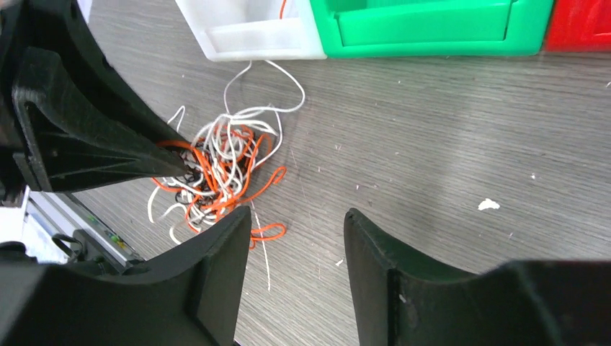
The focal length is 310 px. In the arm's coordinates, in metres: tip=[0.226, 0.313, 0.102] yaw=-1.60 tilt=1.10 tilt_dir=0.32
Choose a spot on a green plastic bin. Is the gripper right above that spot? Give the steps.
Green plastic bin: pixel (367, 28)
Going straight down, the gripper lands at: (365, 214)
Error right in the image ≈ 0.023 m
Error up in the image ≈ 0.110 m
Image right, in the arm's axes = (cos(yaw), sin(yaw)) = (cos(-1.60), sin(-1.60)) = (-0.029, -1.000)
Image up, in the arm's axes = (-sin(yaw), cos(yaw)) = (1.000, -0.029)
Move = error right × image right + error up × image up = 0.023 × (-0.029, -1.000) + 0.110 × (1.000, -0.029) = (0.109, -0.026) m
New position = tip + move = (0.226, 0.313) + (0.109, -0.026) = (0.335, 0.287) m
Distance to move = √(0.109² + (-0.026)²) = 0.112 m
Lined up (within 0.02 m)? 0.112 ≥ 0.02, so no
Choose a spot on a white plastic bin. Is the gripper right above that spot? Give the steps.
White plastic bin: pixel (241, 30)
Going straight down, the gripper lands at: (365, 214)
Error right in the image ≈ -0.077 m
Error up in the image ≈ 0.140 m
Image right, in the arm's axes = (cos(yaw), sin(yaw)) = (cos(-1.60), sin(-1.60)) = (-0.029, -1.000)
Image up, in the arm's axes = (-sin(yaw), cos(yaw)) = (1.000, -0.029)
Move = error right × image right + error up × image up = -0.077 × (-0.029, -1.000) + 0.140 × (1.000, -0.029) = (0.142, 0.073) m
New position = tip + move = (0.226, 0.313) + (0.142, 0.073) = (0.368, 0.386) m
Distance to move = √(0.142² + 0.073²) = 0.160 m
Lined up (within 0.02 m)? 0.160 ≥ 0.02, so no
